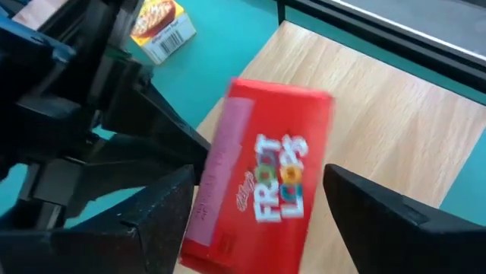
Stitching this image onto the left end of a panorama, would the black frame bar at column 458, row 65 sit nearer the stitch line than the far edge?
1) no
2) yes
Answer: 2
A vertical line starts at the photo's centre and slides sideways. To reach a side edge without ever crossing the black frame bar, which way should it slide, right or left?
1) left
2) right
Answer: 1
